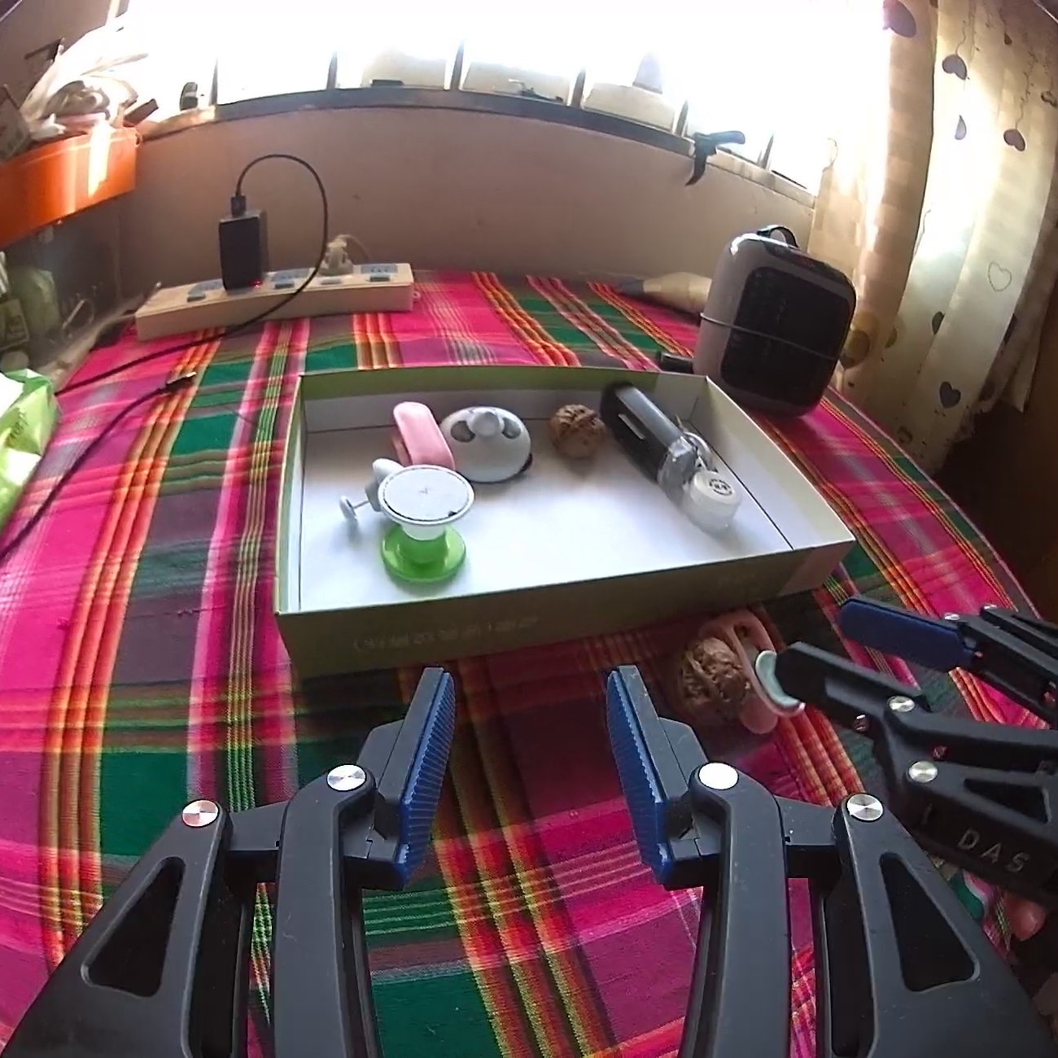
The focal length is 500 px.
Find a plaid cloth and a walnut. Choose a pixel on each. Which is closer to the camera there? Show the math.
Plaid cloth: pixel (114, 681), depth: about 13.3 cm
Walnut: pixel (575, 427), depth: about 24.4 cm
Compare the depths: 13.3 < 24.4
Closer to the camera: plaid cloth
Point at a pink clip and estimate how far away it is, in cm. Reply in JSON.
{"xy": [417, 439], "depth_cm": 21.1}
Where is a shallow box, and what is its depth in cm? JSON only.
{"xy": [575, 548], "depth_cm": 21.5}
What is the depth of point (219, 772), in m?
0.124
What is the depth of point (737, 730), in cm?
16.6
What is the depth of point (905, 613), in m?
0.147
